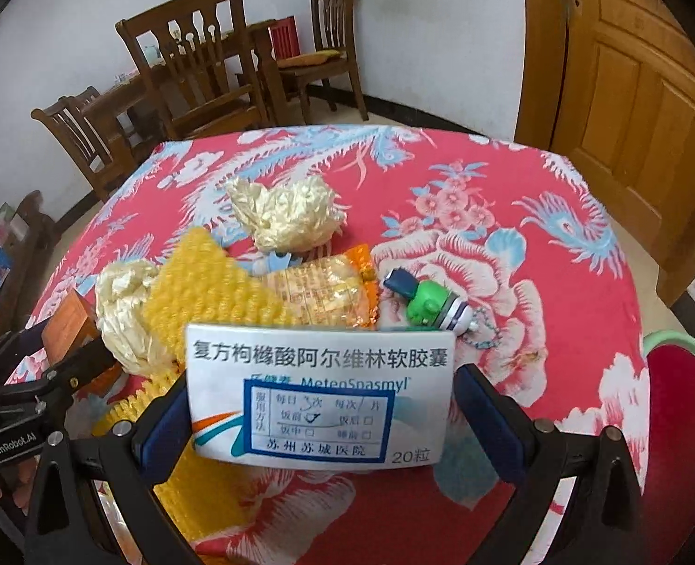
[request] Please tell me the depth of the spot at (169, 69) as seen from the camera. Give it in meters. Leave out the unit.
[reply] 0.591
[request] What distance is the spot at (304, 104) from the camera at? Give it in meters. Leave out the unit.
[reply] 1.296
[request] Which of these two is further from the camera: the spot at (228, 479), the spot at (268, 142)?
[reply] spot at (268, 142)
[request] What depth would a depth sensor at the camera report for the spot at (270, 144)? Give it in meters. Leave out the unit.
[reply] 0.285
